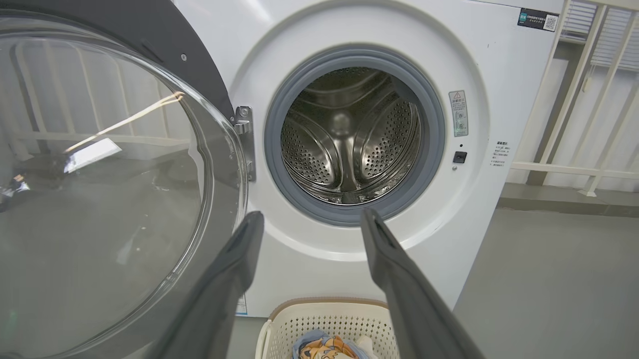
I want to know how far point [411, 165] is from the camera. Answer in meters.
0.481 meters

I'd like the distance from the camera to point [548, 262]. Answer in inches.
34.2 inches

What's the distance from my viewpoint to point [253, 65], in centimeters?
38.2 centimeters

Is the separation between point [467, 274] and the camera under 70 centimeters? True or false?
true

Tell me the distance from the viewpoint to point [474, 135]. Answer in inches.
16.8 inches

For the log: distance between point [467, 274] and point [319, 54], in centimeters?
53.7 centimeters

